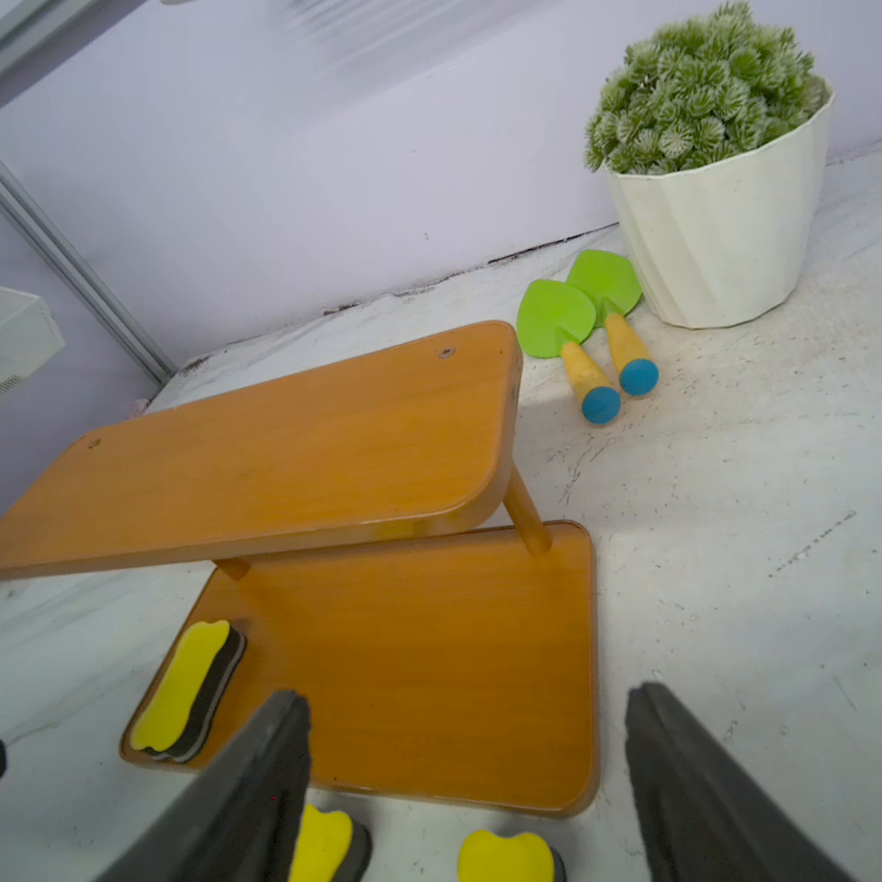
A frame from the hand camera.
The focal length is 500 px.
1. If the end effector travels 200 mm straight along where it's pointed, does it stop short of the green plant at (714, 87)? True or false?
True.
2. Aligning with the yellow eraser at (170, 727). Lateral correction? Vertical correction, in mm? Digits only. Positive means right and down.
[-168, +178]
3. What two moves in the plane normal to the approach direction would put the TCP in line with the green plant at (714, 87), in mm? Digits only. Count right and down as positive.
[+145, -127]
